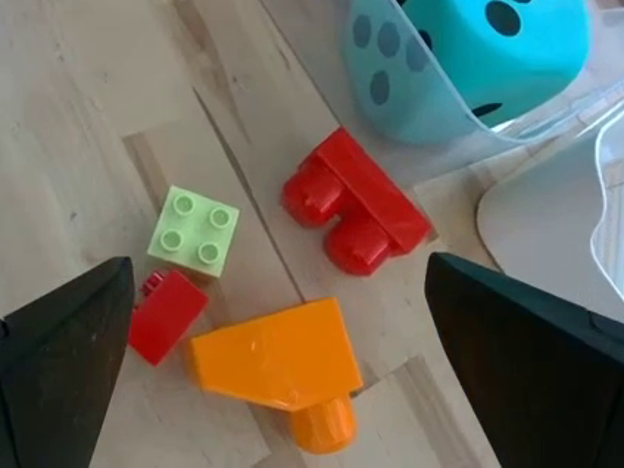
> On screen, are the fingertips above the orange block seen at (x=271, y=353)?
yep
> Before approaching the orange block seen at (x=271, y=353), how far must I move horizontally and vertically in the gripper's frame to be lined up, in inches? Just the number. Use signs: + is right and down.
[-0.1, 2.5]
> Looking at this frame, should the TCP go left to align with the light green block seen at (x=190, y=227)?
yep
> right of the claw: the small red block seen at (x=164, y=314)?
nope
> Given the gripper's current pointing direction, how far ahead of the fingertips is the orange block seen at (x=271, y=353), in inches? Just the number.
2.2
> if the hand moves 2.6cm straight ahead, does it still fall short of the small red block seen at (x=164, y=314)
yep
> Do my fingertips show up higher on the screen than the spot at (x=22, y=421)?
yep
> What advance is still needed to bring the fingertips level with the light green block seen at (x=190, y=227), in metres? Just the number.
0.089
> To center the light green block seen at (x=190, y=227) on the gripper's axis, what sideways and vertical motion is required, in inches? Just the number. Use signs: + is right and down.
[-1.4, 1.0]
